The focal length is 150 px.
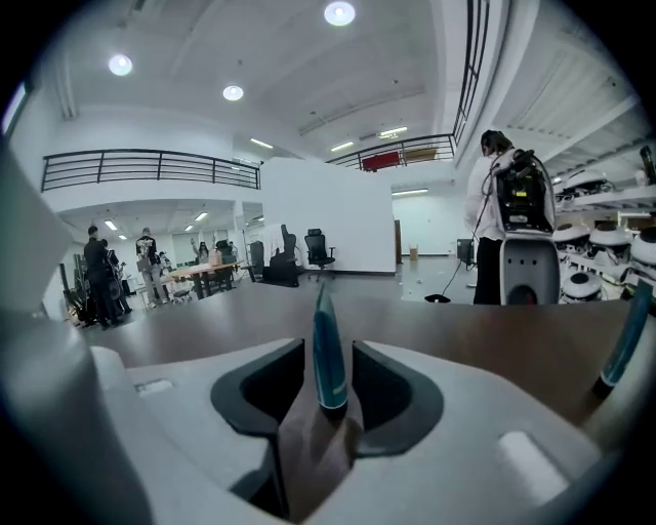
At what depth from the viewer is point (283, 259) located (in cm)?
192.0

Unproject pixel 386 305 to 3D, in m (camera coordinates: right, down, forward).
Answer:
(0.113, 0.080, 0.291)

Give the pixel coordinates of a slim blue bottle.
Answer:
(328, 344)

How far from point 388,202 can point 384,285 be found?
1.681 m

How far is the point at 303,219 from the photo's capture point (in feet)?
12.521

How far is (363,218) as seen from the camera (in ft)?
10.431

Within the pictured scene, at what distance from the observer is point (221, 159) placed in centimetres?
337.1

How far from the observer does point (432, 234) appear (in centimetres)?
441.0

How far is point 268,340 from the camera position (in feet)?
0.680

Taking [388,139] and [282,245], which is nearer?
[282,245]

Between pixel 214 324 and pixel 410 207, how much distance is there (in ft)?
18.331

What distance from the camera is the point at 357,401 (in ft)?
0.357

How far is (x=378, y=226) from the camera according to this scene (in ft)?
10.087

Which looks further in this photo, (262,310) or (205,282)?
(205,282)

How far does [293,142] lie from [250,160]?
2032 millimetres

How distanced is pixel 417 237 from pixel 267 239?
4665 millimetres

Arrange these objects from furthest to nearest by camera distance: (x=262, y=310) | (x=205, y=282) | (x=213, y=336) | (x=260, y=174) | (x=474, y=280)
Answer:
(x=260, y=174) → (x=474, y=280) → (x=205, y=282) → (x=262, y=310) → (x=213, y=336)

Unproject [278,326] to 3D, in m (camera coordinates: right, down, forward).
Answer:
(-0.089, 0.106, 0.248)
